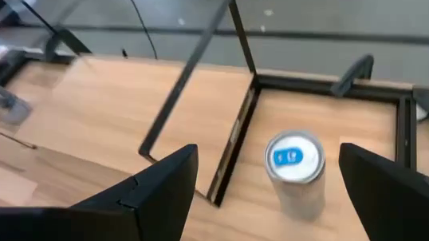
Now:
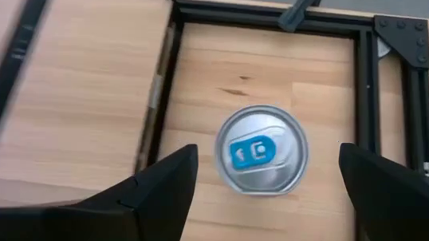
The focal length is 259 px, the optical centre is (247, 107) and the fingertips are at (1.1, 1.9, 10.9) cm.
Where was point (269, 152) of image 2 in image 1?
[299, 157]
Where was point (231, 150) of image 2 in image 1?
[275, 155]
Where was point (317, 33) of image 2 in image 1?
[364, 99]
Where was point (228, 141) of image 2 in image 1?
[273, 151]
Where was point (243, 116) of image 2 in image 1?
[285, 137]
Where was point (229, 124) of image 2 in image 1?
[275, 141]
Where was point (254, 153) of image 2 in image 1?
[289, 157]
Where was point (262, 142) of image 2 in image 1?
[295, 151]
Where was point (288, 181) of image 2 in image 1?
[310, 175]
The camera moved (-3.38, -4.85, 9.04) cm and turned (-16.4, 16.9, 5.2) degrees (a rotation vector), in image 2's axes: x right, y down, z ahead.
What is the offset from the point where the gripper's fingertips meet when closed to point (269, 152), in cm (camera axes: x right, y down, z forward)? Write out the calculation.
Match in image 1: (299, 157)
Lens distortion: small
Without the rotation = (299, 157) rotated by (16.4, -16.9, -5.2) degrees = (222, 80)
Disparity in y = 80 - 152 = -72 px
Pixels from centre = 80 - 107 = -27 px
Depth = (focal length * move down - pixels from centre * move ahead) / disparity = (259 * (-4.85) - (-27) * 9.04) / (-72) = (-1256.15 - (-244.08)) / (-72) = -1012.07 / (-72) = 14.1 cm
Right of the camera = (x - centre x) * depth / focal length = (269 - 247) * 14.1 / 259 = 1.2 cm
Down from the camera = (y - centre y) * depth / focal length = (152 - 107) * 14.1 / 259 = 2.4 cm
From the fingertips = (right, down, depth) - fingertips = (1.2, 2.4, 14.1) - (1.1, 1.9, 10.9) = (0.1, 0.5, 3.2) cm
Would closing now pinch that exact spot? no
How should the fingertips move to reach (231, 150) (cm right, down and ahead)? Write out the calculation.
Match in image 1: (275, 155)
Lens distortion: small
Without the rotation = (275, 155) rotated by (16.4, -16.9, -5.2) degrees = (198, 81)
Disparity in y = 81 - 150 = -69 px
Pixels from centre = 81 - 107 = -26 px
Depth = (focal length * move down - pixels from centre * move ahead) / disparity = (259 * (-4.85) - (-26) * 9.04) / (-69) = (-1256.15 - (-235.04)) / (-69) = -1021.11 / (-69) = 14.8 cm
Right of the camera = (x - centre x) * depth / focal length = (231 - 247) * 14.8 / 259 = -0.9 cm
Down from the camera = (y - centre y) * depth / focal length = (150 - 107) * 14.8 / 259 = 2.5 cm
From the fingertips = (right, down, depth) - fingertips = (-0.9, 2.5, 14.8) - (1.1, 1.9, 10.9) = (-2.0, 0.6, 3.9) cm
Would closing now pinch that exact spot? no
